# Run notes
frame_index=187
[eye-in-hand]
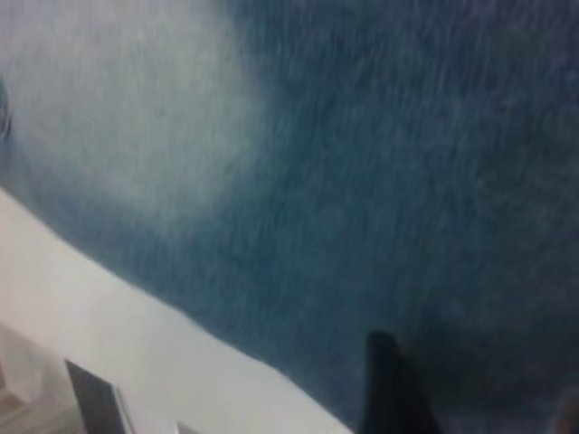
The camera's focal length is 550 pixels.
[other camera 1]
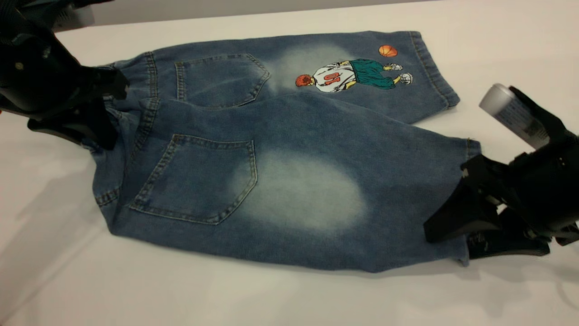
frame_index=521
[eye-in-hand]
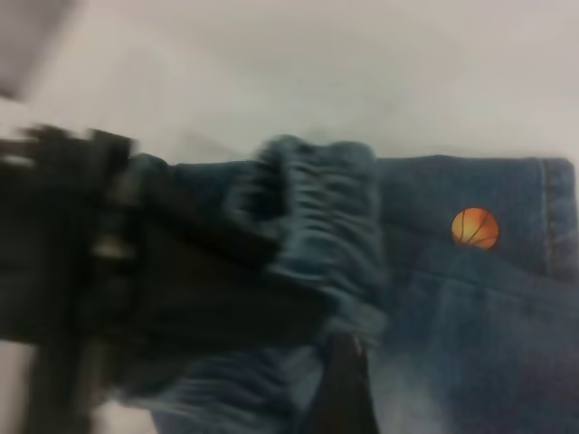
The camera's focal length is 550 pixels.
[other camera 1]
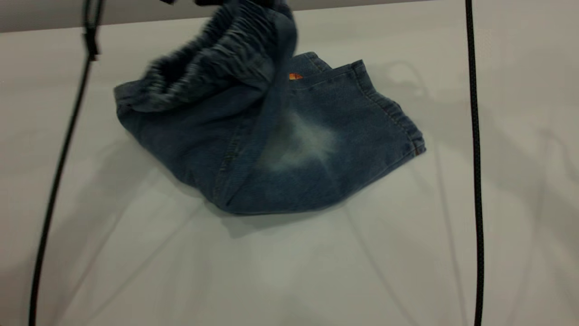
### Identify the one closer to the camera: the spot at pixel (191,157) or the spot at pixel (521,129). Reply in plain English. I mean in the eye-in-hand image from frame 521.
It looks like the spot at pixel (521,129) is nearer.

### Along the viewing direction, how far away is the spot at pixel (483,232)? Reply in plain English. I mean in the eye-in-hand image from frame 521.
The camera is 34.0 cm from the spot at pixel (483,232).

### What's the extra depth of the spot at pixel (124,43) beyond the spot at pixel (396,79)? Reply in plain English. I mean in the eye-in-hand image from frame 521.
Around 9.0 cm, I think.

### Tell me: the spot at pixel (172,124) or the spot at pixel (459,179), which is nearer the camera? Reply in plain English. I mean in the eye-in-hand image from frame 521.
That's the spot at pixel (459,179).

